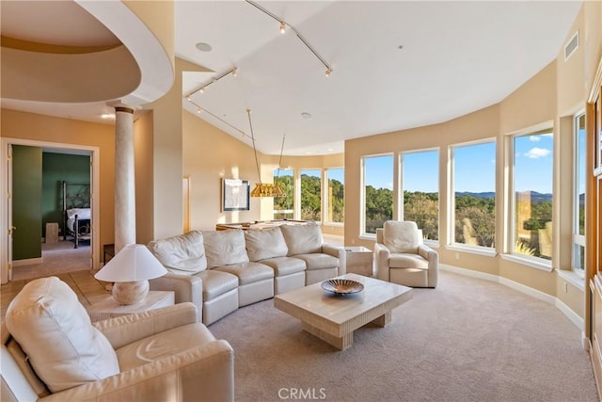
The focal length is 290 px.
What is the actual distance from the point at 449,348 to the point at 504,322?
3.60ft

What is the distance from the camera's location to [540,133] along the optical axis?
14.1ft

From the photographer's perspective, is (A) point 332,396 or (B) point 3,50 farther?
(B) point 3,50

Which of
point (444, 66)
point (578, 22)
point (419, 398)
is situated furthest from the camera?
point (444, 66)

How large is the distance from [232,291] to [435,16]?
12.9ft

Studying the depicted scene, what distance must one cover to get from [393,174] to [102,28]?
18.5ft

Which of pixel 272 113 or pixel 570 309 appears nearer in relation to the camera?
pixel 570 309

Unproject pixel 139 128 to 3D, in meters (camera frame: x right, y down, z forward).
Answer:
(-2.86, -1.28, 5.15)

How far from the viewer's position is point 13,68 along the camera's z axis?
3.63 m

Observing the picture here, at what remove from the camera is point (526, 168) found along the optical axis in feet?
14.9

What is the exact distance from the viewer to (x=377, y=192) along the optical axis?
7.06 m

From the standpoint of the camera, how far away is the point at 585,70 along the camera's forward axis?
283 cm

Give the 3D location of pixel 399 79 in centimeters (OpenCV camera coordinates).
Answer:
(152, -187, 448)

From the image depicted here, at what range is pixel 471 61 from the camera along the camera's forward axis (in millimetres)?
3879

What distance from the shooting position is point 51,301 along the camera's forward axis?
1312 millimetres

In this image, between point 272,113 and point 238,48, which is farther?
point 272,113

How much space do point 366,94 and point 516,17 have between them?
2.23 metres

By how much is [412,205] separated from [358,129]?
2065mm

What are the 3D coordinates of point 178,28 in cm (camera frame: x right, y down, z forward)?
(-165, -231, 390)

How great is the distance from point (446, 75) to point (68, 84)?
530 cm

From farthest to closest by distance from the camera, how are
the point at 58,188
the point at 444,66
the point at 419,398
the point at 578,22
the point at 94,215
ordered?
the point at 58,188
the point at 94,215
the point at 444,66
the point at 578,22
the point at 419,398

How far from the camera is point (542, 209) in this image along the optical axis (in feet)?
14.0

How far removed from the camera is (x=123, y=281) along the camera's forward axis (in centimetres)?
243
